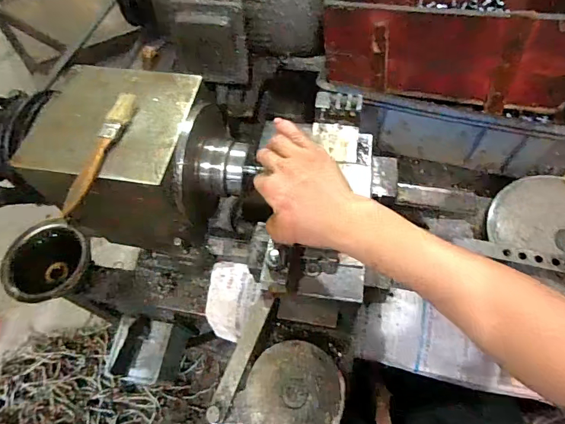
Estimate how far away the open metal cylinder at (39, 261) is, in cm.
65.0
